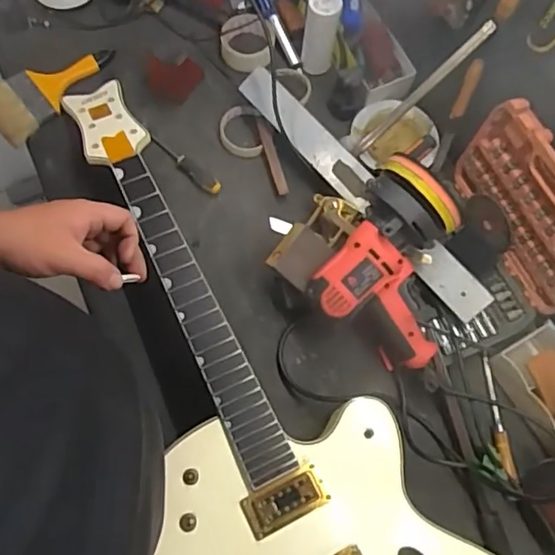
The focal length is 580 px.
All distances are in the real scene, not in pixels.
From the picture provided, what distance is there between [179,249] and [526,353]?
485mm

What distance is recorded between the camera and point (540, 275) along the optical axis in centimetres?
80.2

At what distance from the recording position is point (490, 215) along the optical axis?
2.698 ft

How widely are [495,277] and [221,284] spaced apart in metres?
0.388

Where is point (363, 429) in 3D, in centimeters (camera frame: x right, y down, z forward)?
(9.9, 17.5, 68.2)

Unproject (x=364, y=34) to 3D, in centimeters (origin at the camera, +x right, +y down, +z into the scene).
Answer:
(14.5, -40.5, 96.6)

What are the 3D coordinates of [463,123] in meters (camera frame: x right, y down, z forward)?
(0.265, -0.220, 0.836)

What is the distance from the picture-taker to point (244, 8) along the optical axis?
38.12 inches

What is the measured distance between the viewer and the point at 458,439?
743mm

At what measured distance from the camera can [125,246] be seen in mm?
551

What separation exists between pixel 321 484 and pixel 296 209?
0.396 metres

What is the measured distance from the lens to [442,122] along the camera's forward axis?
85.4cm

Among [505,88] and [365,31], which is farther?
[365,31]

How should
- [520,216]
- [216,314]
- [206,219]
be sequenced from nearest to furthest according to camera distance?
[216,314], [520,216], [206,219]

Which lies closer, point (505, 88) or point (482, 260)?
point (505, 88)

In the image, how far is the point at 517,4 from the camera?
667mm

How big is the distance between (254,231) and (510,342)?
0.390 metres

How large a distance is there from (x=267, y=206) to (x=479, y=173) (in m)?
0.307

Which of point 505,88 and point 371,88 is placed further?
point 371,88

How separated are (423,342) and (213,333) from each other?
0.271 meters

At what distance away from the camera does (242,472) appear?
64.8 centimetres

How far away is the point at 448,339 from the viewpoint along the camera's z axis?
801mm

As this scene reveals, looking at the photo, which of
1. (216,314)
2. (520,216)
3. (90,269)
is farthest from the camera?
(520,216)
